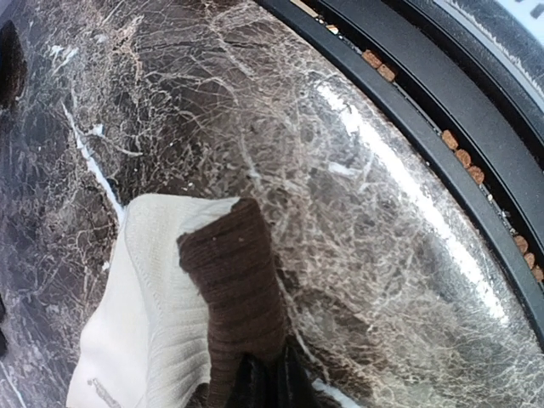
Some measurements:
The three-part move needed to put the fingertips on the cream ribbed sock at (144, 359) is 5.8 cm to the left, 2.4 cm down and 1.2 cm forward.
